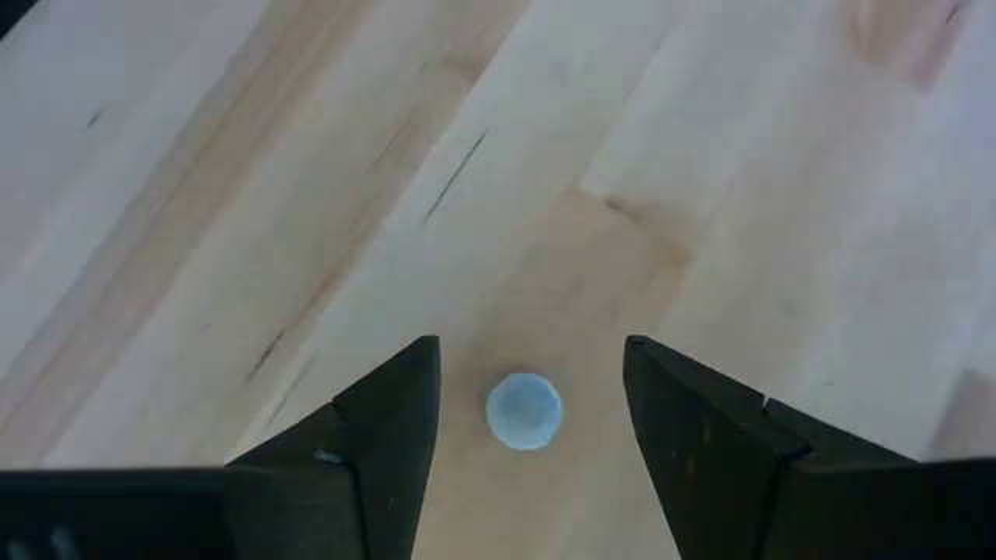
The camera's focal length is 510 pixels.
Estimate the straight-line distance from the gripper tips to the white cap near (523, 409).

Close to 4 centimeters.

